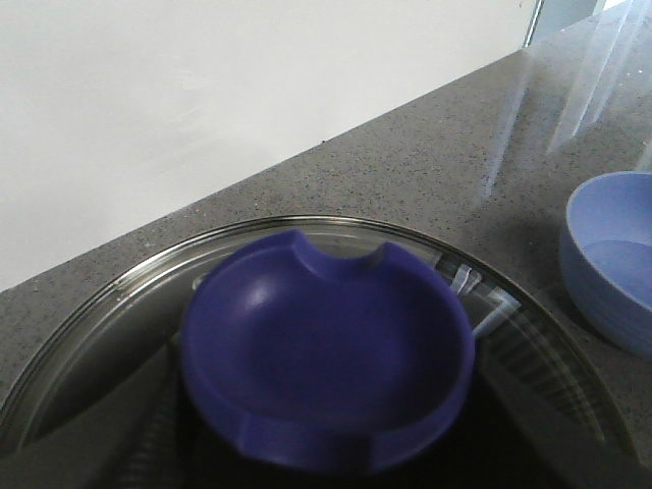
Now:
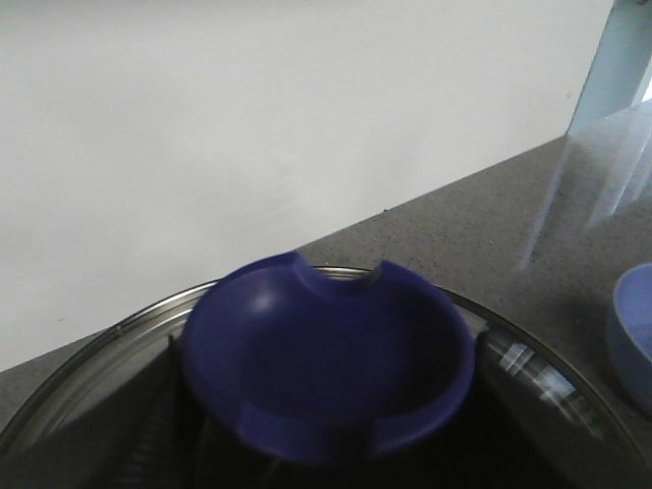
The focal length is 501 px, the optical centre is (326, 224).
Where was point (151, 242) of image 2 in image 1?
[32, 190]
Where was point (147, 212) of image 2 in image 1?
[18, 153]
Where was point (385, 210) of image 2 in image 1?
[323, 141]
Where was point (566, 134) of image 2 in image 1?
[521, 50]
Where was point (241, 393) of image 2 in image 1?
on the gripper
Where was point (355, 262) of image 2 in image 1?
[288, 200]
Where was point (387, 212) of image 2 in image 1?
[326, 143]
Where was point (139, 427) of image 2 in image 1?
on the gripper
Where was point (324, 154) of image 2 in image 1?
[239, 76]
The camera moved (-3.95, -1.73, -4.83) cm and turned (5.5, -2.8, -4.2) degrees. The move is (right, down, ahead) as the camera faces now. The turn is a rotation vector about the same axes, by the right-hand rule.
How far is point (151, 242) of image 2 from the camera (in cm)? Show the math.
Match in image 1: (32, 190)
Lens distortion: small
With the camera's turn undone = (32, 190) rotated by (-5.5, 2.8, 4.2) degrees = (66, 218)
Shift in x = 66 - 151 = -85 px
Pixels from centre = 66 - 326 = -260 px
Depth = (focal length × move right - pixels from centre × move ahead) / shift = (501 × (-3.95) - (-260) × (-4.83)) / (-85) = (-1978.95 - 1255.8) / (-85) = -3234.75 / (-85) = 38.1 cm
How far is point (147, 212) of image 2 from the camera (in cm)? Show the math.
Match in image 1: (18, 153)
Lens distortion: small
With the camera's turn undone = (18, 153) rotated by (-5.5, 2.8, 4.2) degrees = (58, 182)
Shift in x = 58 - 147 = -89 px
Pixels from centre = 58 - 326 = -268 px
Depth = (focal length × move right - pixels from centre × move ahead) / shift = (501 × (-3.95) - (-268) × (-4.83)) / (-89) = (-1978.95 - 1294.44) / (-89) = -3273.39 / (-89) = 36.8 cm
